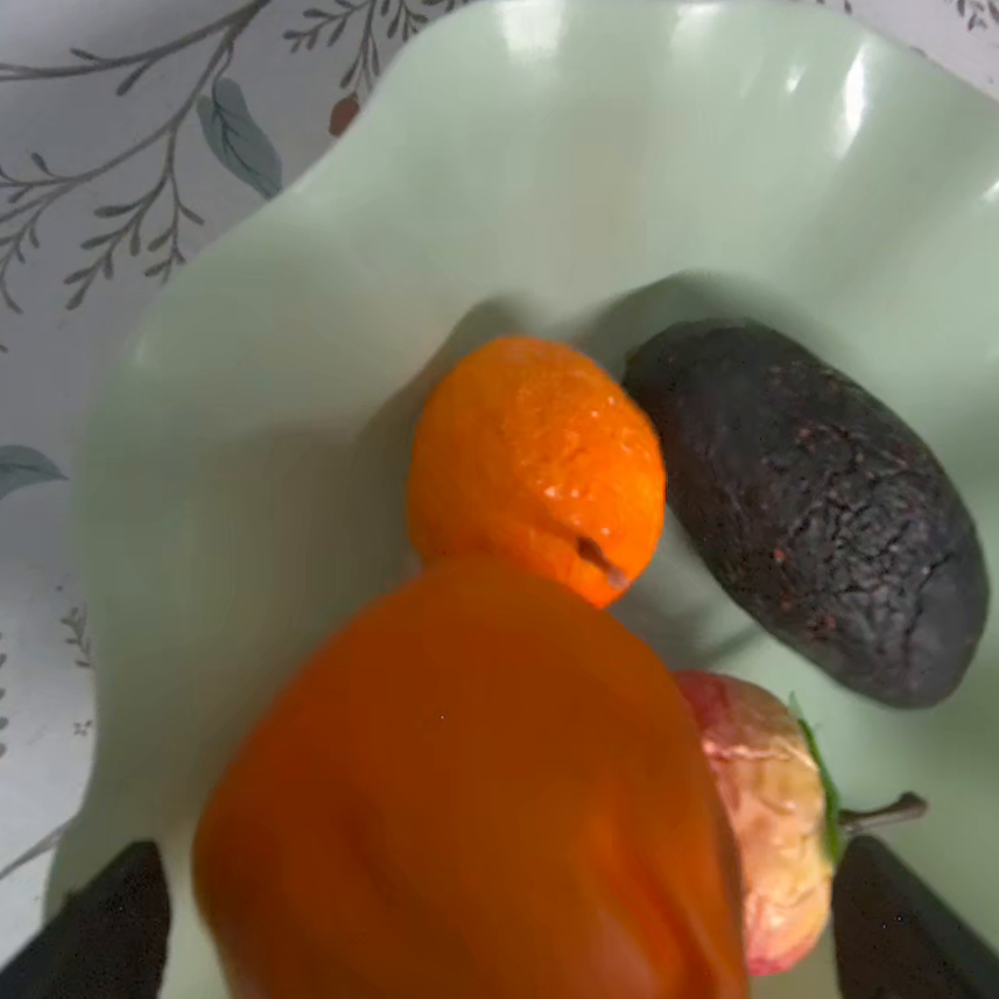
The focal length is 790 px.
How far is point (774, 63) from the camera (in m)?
0.144
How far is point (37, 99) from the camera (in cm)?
16.0
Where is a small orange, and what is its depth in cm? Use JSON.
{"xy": [533, 485], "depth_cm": 13.2}
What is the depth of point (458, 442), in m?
0.136
